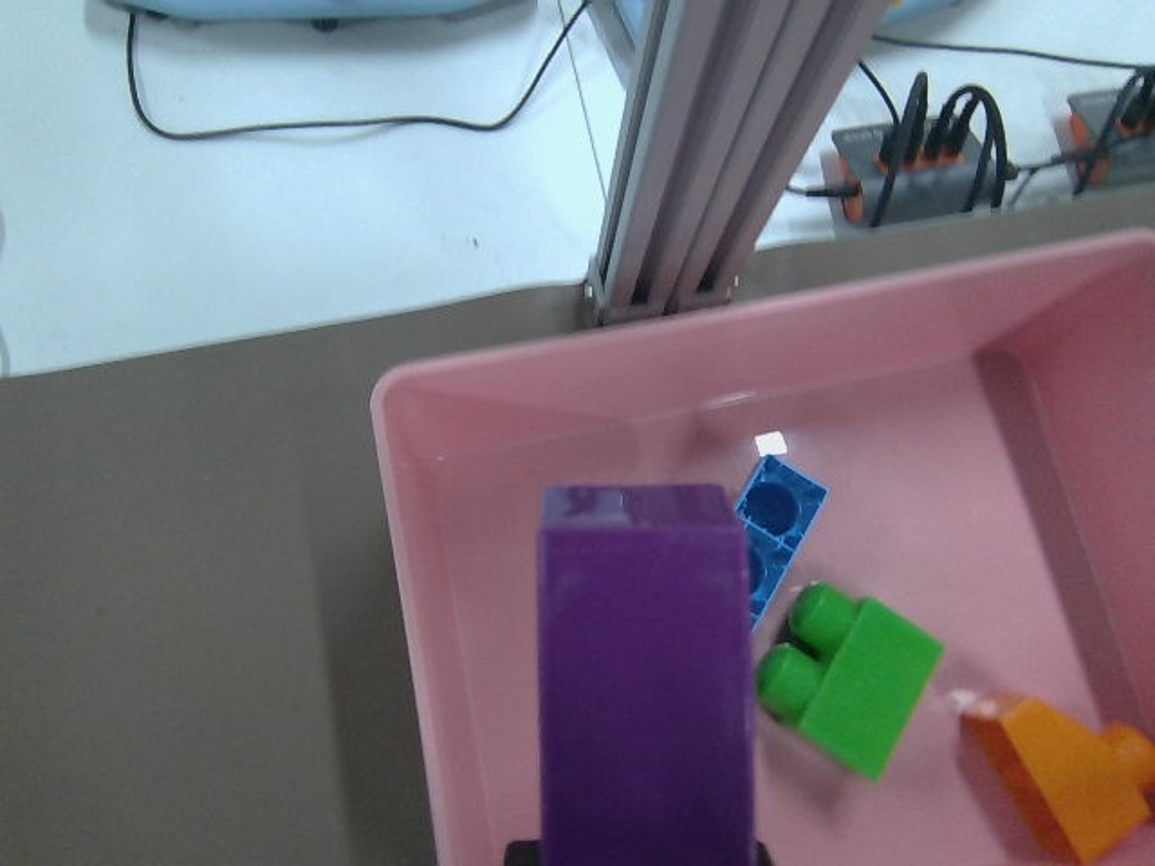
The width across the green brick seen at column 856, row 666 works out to 2 inches.
